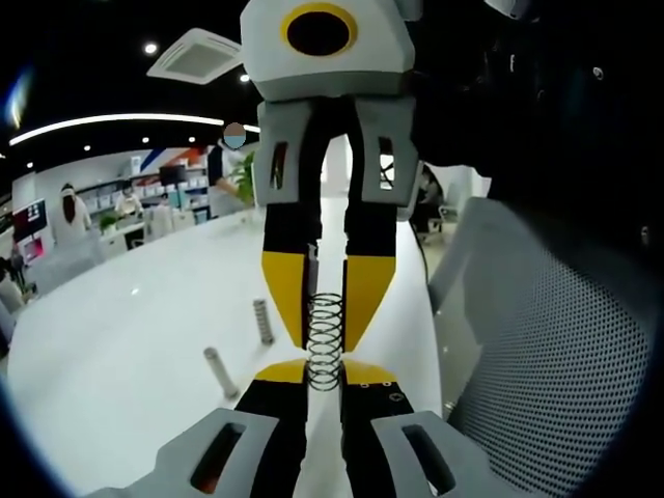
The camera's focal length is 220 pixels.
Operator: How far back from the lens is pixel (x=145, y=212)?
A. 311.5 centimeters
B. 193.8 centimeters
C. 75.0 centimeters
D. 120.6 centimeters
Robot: B
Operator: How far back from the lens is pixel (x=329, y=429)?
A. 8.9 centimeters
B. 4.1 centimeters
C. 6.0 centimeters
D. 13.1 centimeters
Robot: D
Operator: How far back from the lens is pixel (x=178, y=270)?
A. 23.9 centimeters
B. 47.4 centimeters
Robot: B
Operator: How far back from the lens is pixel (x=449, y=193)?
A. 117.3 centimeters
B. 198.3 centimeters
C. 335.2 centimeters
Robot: C
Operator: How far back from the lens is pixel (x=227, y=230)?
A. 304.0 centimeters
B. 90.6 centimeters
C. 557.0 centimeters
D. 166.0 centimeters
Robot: B
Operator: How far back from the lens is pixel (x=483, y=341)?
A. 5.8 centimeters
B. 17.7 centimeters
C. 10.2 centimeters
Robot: B
